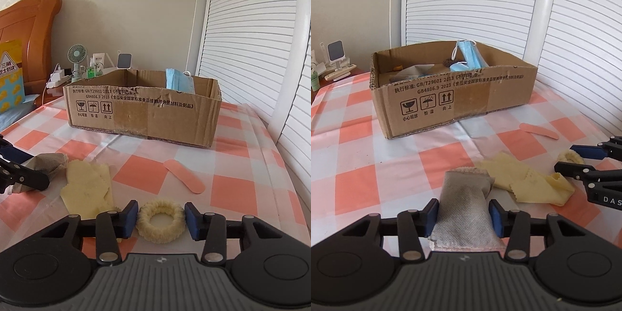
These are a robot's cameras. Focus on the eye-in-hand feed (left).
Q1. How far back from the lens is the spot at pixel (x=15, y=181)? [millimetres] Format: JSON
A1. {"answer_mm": 120}

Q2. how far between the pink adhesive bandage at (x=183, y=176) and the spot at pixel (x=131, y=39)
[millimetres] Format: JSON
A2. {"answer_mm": 983}

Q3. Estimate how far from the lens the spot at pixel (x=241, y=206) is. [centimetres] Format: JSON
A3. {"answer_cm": 17.3}

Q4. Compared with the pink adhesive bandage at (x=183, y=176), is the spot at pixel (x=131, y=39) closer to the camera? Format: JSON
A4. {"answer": false}

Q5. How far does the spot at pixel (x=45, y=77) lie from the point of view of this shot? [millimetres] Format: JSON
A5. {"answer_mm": 736}

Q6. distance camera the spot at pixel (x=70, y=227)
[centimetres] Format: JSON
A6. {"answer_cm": 7.4}

